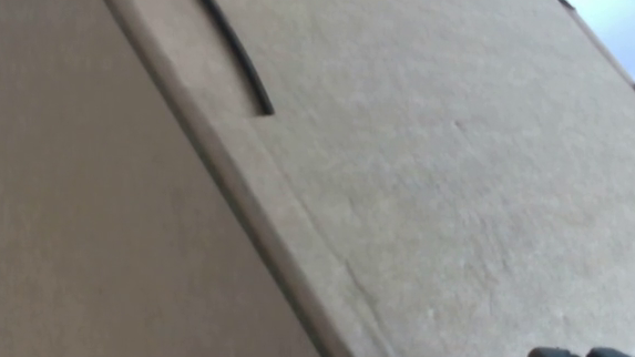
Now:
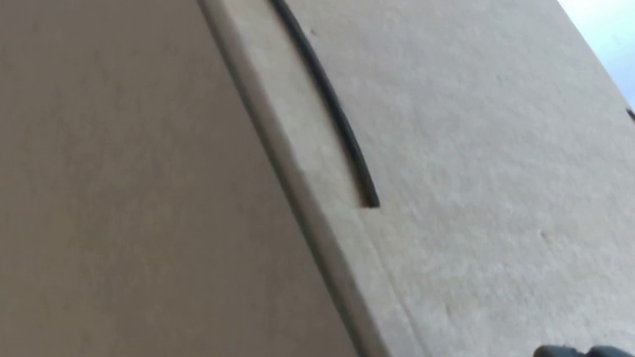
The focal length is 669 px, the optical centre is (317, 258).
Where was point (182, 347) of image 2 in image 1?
out of view
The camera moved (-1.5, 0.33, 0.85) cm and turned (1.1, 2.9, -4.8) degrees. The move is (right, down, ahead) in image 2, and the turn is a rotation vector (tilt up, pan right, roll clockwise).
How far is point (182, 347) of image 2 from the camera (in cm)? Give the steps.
Match in image 1: out of view, so can't triangulate
Depth ≈ 13.2 cm
